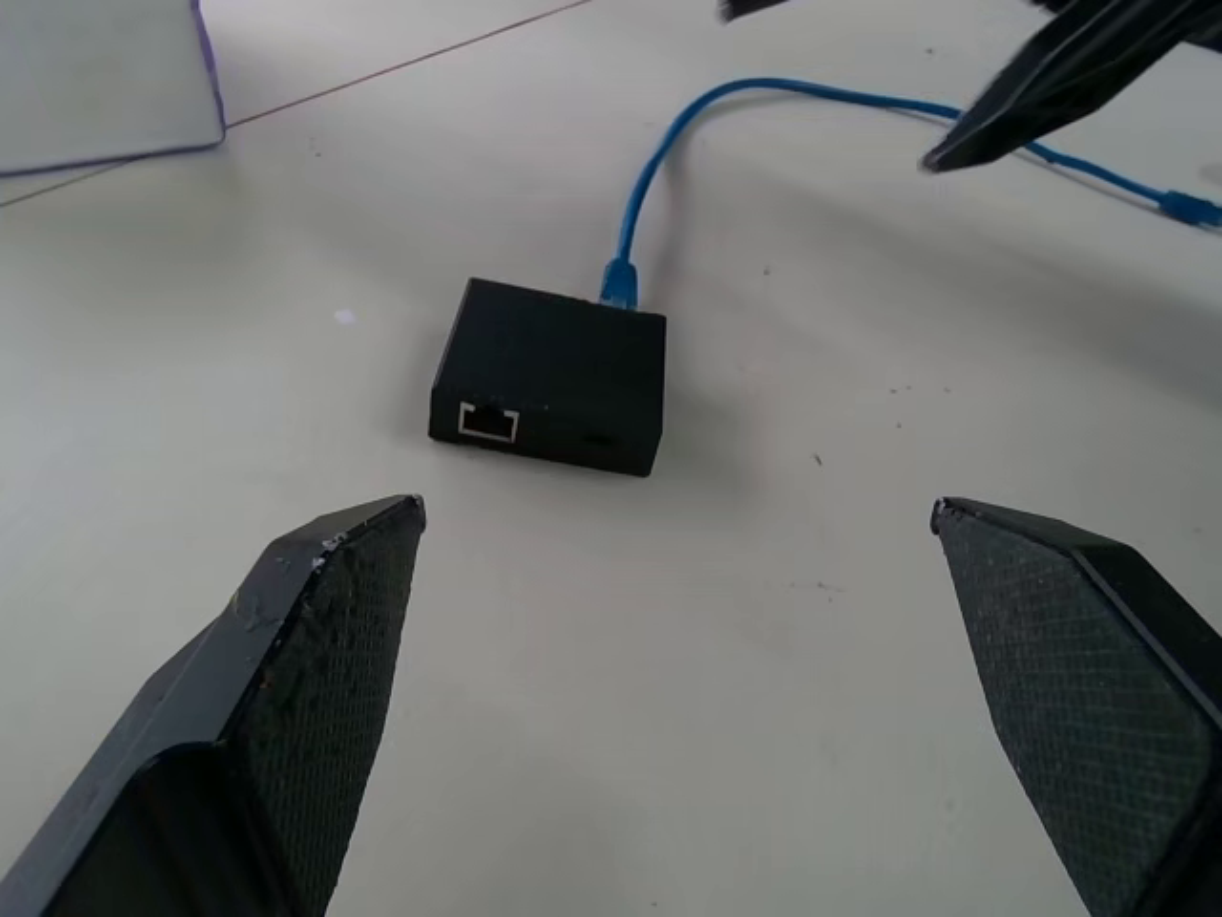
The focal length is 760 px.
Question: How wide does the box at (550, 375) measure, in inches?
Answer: Roughly 2.1 inches.

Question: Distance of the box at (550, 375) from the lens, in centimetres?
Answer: It's 18.4 centimetres away.

